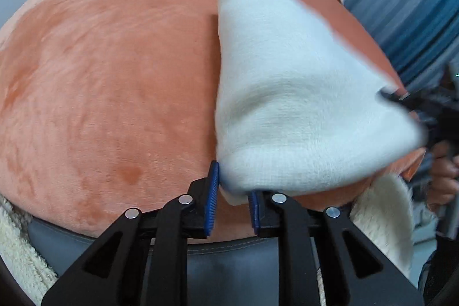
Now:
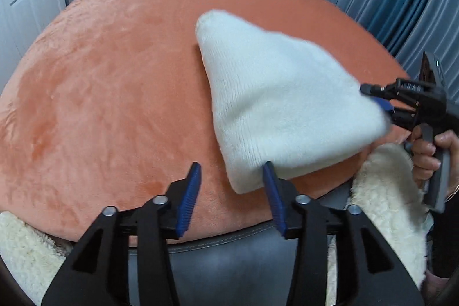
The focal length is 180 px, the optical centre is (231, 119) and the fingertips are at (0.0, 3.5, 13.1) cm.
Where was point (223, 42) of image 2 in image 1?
[248, 13]
